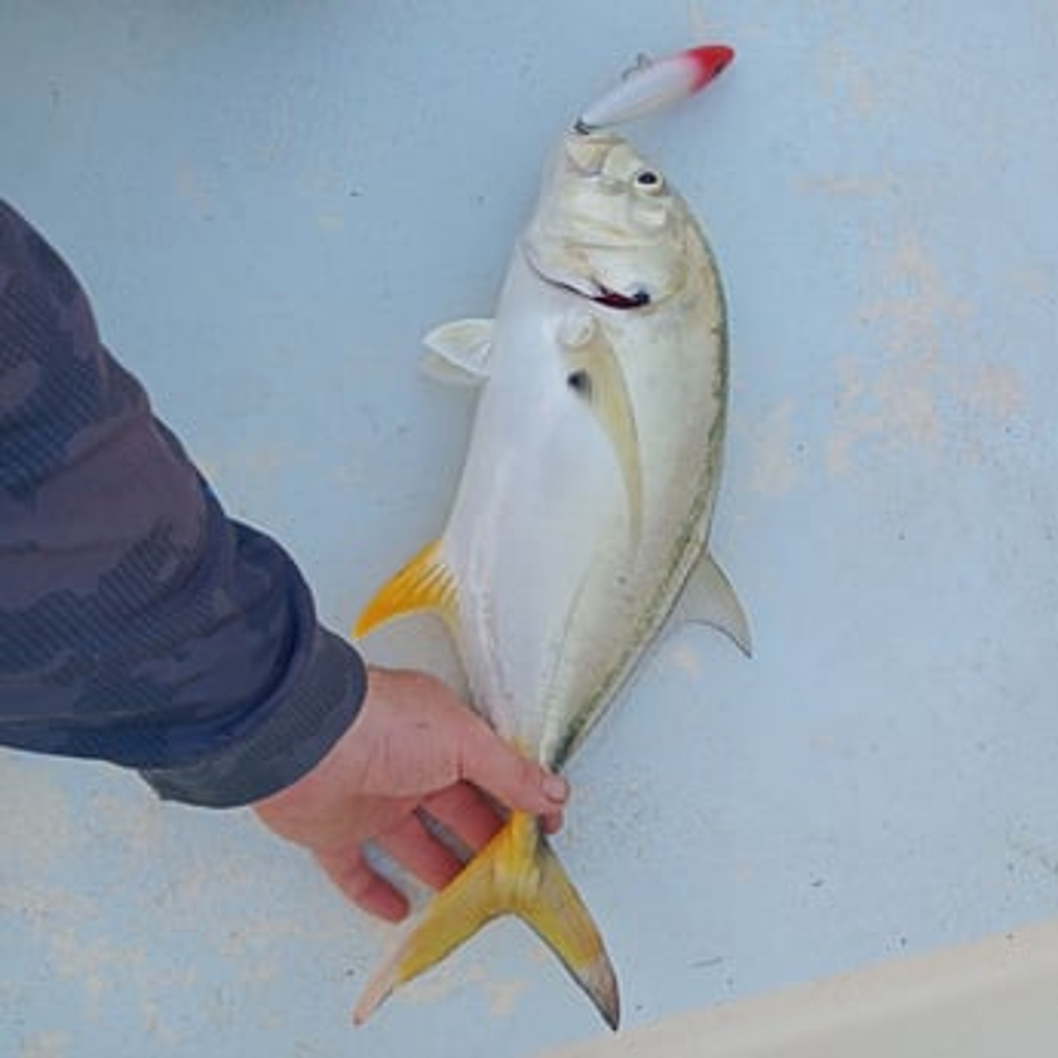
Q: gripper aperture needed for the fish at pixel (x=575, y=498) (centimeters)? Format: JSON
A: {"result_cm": 11.7}
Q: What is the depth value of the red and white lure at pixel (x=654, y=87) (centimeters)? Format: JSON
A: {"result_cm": 133.2}
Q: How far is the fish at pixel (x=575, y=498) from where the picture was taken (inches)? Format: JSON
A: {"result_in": 49.8}
